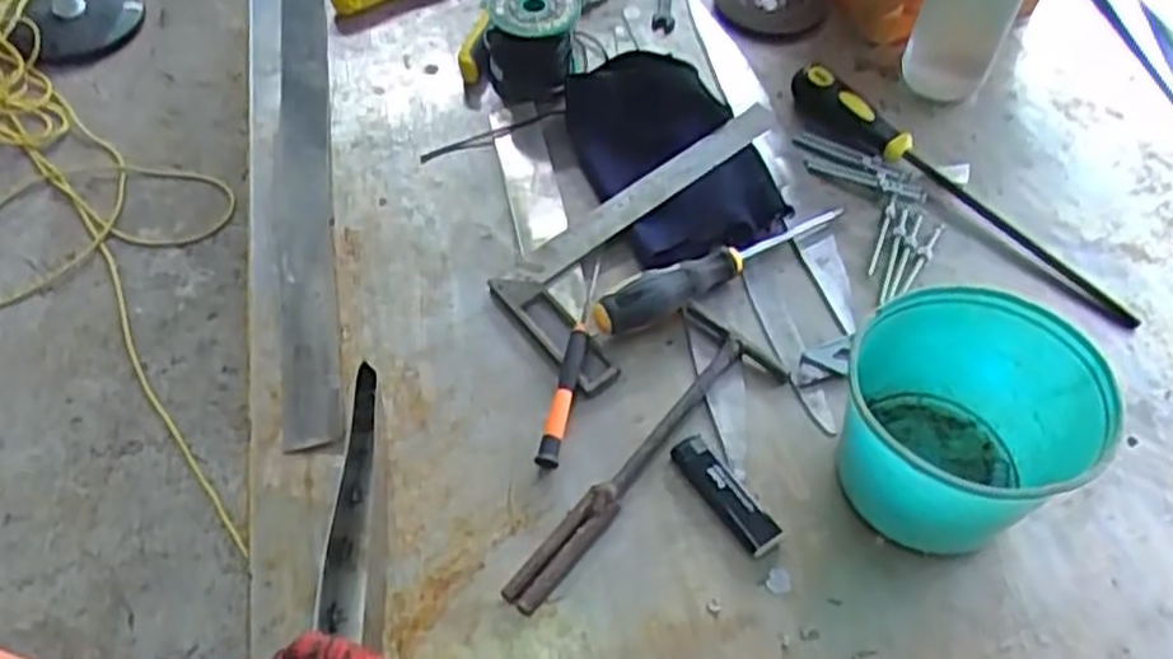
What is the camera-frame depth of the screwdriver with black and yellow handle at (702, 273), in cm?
64.0
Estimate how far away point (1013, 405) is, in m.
0.48
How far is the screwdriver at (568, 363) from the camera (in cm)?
60.4
